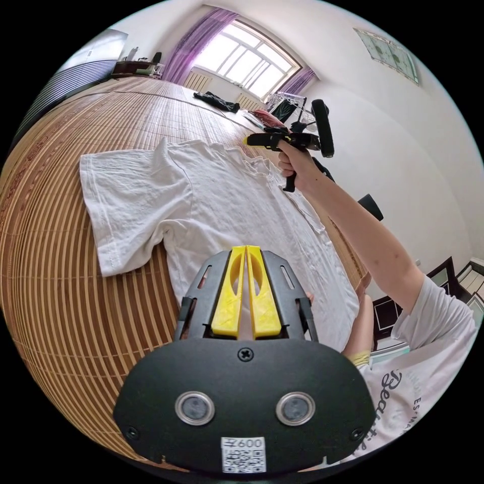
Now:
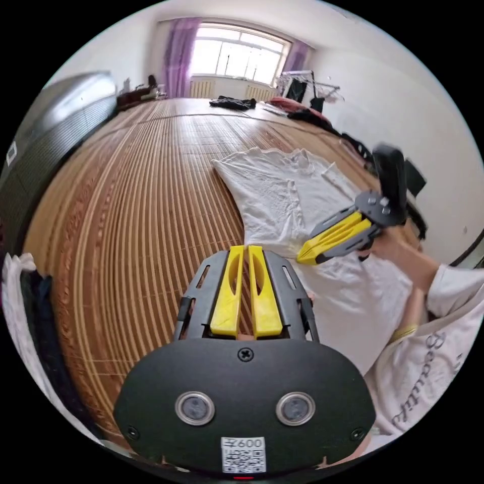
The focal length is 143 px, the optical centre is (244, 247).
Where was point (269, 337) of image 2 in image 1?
on the gripper
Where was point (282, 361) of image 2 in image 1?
on the gripper
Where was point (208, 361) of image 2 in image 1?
on the gripper
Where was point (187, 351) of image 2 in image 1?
on the gripper
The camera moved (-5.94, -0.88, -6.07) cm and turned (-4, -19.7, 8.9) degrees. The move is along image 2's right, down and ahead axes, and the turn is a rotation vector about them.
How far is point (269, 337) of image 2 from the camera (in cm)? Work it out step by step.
In image 1: it moves with the camera, so can't triangulate
Estimated depth: about 6.2 cm
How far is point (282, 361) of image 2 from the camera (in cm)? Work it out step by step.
In image 1: it moves with the camera, so can't triangulate
Estimated depth: about 4.3 cm
